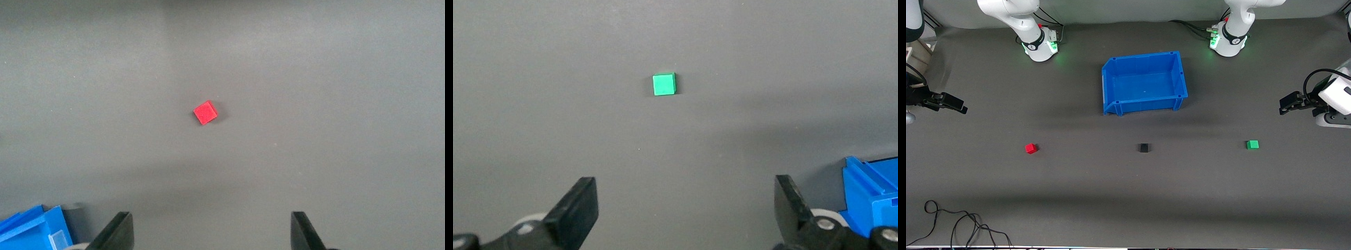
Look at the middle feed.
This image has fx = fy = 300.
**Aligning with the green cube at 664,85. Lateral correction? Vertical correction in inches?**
2.6 to the left; 0.9 up

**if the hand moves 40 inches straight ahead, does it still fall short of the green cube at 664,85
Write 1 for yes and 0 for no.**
0

